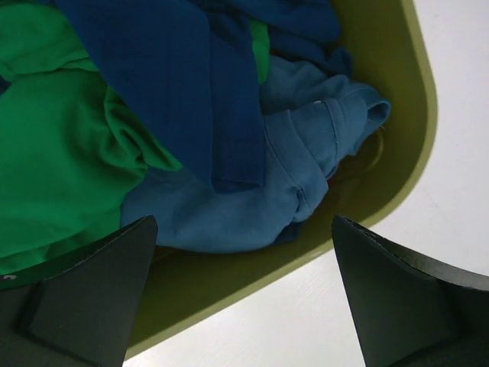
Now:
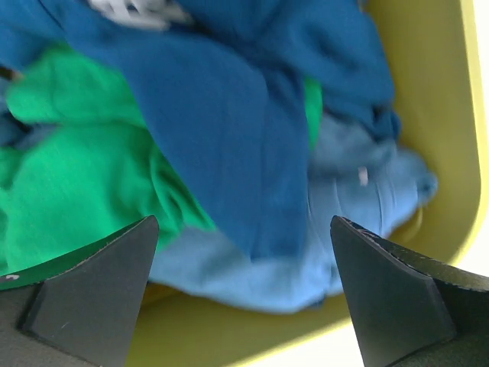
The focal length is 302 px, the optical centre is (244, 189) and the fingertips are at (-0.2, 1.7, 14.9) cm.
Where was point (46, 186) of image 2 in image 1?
[3, 142]
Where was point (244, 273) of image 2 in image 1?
[215, 212]
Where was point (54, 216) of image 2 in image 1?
[15, 169]
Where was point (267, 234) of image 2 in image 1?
[227, 163]
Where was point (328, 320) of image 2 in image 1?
[303, 248]
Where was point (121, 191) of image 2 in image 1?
[78, 136]
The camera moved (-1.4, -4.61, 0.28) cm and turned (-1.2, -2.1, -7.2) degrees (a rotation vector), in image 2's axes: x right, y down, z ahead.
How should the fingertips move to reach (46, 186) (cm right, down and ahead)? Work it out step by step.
Match in image 1: (3, 142)
Lens distortion: small
Corrected for the turn = (3, 142) rotated by (1.2, 2.1, 7.2) degrees = (27, 108)
Shift in y = 108 - 186 = -78 px
Pixels from centre = 108 - 189 = -81 px
Depth = (focal length * move down - pixels from centre * move ahead) / shift = (302 * (-4.61) - (-81) * 0.28) / (-78) = (-1392.22 - (-22.68)) / (-78) = -1369.54 / (-78) = 17.6 cm
Right of the camera ≈ -11.7 cm
Down from the camera ≈ -0.2 cm
From the fingertips = (right, down, depth) - fingertips = (-11.7, -0.2, 17.6) - (-0.2, 1.7, 14.9) = (-11.5, -1.9, 2.7) cm
Between the fingers? no
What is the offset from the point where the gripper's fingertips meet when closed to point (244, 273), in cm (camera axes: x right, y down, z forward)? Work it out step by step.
Match in image 1: (215, 212)
Lens distortion: small
Corrected for the turn = (215, 212) rotated by (1.2, 2.1, 7.2) degrees = (224, 202)
Shift in y = 202 - 273 = -71 px
Pixels from centre = 202 - 189 = 13 px
Depth = (focal length * move down - pixels from centre * move ahead) / shift = (302 * (-4.61) - 13 * 0.28) / (-71) = (-1392.22 - 3.64) / (-71) = -1395.86 / (-71) = 19.7 cm
Right of the camera = (x - centre x) * depth / focal length = (244 - 244) * 19.7 / 302 = 0.0 cm
Down from the camera = (y - centre y) * depth / focal length = (273 - 189) * 19.7 / 302 = 5.5 cm
From the fingertips = (right, down, depth) - fingertips = (0.0, 5.5, 19.7) - (-0.2, 1.7, 14.9) = (0.2, 3.8, 4.8) cm
Between the fingers? no
